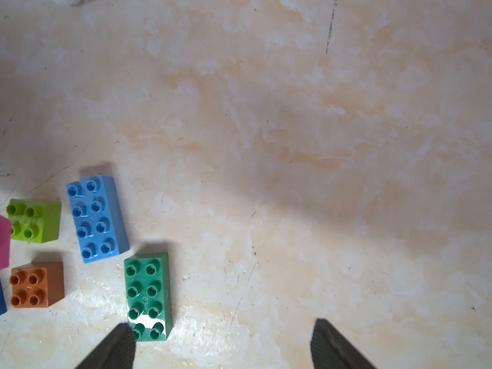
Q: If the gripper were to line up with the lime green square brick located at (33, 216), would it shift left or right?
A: Left
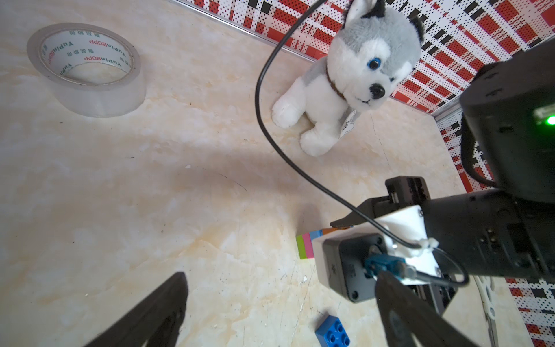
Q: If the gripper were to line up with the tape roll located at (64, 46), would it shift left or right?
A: Left
